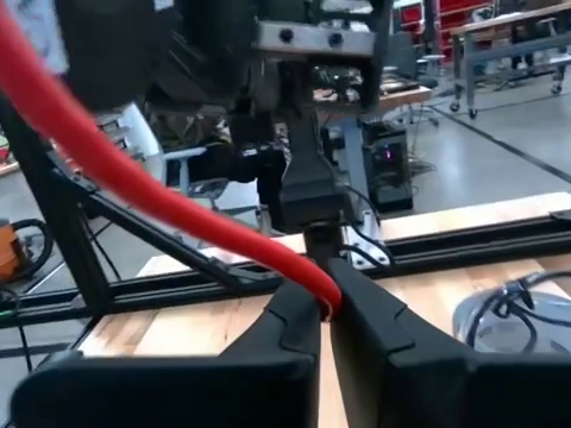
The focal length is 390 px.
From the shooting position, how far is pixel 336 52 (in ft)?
0.516

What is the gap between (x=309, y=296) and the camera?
3.17 inches

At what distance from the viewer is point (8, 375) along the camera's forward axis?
71.22 inches

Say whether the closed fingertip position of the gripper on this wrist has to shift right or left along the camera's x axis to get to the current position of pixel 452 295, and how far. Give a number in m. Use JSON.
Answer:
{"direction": "right", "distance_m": 0.193}

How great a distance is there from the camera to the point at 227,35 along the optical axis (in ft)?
0.480

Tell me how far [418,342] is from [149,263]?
0.734 meters

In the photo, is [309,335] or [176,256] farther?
[176,256]

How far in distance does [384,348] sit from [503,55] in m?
5.195

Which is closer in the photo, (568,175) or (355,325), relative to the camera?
(355,325)

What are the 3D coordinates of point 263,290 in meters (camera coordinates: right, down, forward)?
(-0.032, 0.110, 0.558)

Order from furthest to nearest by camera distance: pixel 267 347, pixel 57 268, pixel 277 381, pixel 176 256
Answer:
pixel 57 268 > pixel 176 256 > pixel 267 347 > pixel 277 381

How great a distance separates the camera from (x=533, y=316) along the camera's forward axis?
0.296 meters

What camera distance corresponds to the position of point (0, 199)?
10.409 feet

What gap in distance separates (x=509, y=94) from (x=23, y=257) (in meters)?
5.197

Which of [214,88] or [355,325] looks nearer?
[355,325]

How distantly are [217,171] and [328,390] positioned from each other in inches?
83.69

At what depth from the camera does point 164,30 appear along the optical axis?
0.128 metres

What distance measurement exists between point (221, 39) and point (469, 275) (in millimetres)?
463

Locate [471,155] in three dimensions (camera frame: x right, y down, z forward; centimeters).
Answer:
(157.0, -49.7, 325.5)

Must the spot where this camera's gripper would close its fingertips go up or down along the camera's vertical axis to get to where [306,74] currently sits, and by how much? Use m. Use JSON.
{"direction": "up", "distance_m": 0.079}

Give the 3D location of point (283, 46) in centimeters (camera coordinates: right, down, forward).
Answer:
(-0.1, -6.9, 15.8)

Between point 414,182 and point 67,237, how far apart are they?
2741 mm

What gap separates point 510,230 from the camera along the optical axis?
543mm

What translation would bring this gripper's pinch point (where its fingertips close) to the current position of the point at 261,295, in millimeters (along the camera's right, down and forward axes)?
(-45, 100, 450)

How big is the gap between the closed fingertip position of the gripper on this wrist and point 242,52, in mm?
94

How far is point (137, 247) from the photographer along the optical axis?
2.832 m

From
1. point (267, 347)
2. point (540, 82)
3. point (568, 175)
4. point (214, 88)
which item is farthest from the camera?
point (540, 82)
